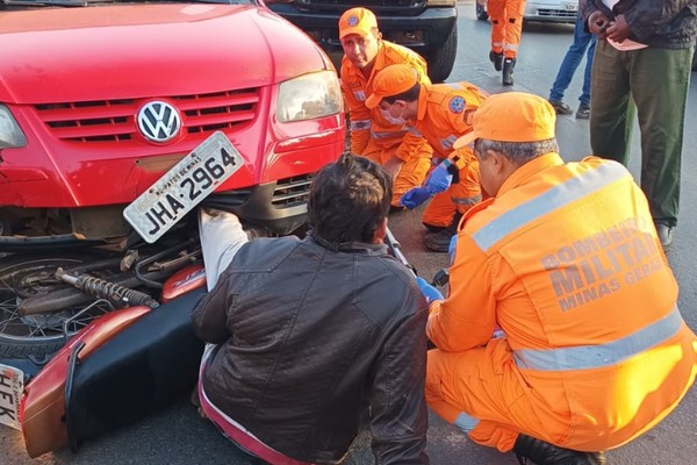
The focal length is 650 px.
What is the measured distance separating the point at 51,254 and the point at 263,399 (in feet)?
3.75

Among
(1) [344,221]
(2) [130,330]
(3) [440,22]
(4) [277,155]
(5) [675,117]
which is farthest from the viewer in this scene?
(3) [440,22]

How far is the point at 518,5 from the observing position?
23.5 ft

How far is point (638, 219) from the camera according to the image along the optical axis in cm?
180

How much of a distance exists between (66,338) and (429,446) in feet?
4.17

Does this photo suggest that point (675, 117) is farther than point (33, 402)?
Yes

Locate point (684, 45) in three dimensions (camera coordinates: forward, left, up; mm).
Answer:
(3256, -1674, 928)

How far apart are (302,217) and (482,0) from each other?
10031 millimetres

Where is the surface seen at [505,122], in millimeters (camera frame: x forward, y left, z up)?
(1887, -454, 317)

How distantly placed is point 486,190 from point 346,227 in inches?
22.9

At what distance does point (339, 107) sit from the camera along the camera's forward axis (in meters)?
2.76

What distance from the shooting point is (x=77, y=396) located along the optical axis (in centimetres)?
196

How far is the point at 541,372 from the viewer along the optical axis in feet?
5.91

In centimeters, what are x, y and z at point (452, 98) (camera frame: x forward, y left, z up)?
(344, -55, 71)

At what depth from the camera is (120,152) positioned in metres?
2.25

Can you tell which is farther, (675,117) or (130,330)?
(675,117)

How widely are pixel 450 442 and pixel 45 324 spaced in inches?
58.1

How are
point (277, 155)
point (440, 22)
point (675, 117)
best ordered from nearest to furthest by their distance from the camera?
point (277, 155) < point (675, 117) < point (440, 22)

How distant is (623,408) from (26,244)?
1.99 metres

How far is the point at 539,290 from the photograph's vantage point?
1.72 meters

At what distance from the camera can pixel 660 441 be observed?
223 centimetres

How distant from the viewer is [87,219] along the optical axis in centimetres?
230

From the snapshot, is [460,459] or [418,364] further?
[460,459]
